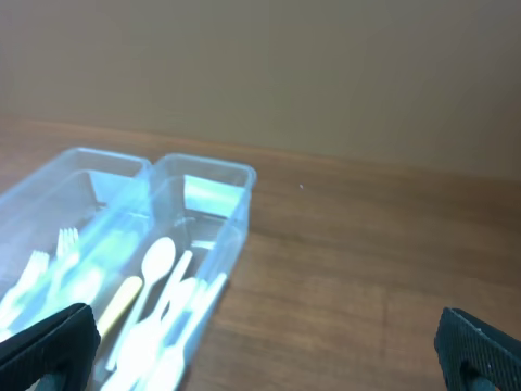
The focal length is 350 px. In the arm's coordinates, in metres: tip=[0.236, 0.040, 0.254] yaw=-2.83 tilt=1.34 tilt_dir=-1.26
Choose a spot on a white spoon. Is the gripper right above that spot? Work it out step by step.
White spoon: at (159, 259)
Going straight down, the gripper lands: below the picture
Gap right in the picture ≈ -0.129 m
Gap up in the picture ≈ 0.244 m
Picture right, in the arm's axes = (cos(yaw), sin(yaw)) = (cos(-2.83), sin(-2.83)) = (-0.952, -0.307)
Picture up, in the arm's axes = (-sin(yaw), cos(yaw)) = (0.307, -0.952)
Move = gap right × picture right + gap up × picture up = -0.129 × (-0.952, -0.307) + 0.244 × (0.307, -0.952) = (0.198, -0.193) m
Goal = tip + move = (0.236, 0.040) + (0.198, -0.193) = (0.434, -0.153) m
Length of the move = √(0.198² + (-0.193)²) = 0.277 m
Lined up (within 0.02 m)? 0.277 ≥ 0.02, so no
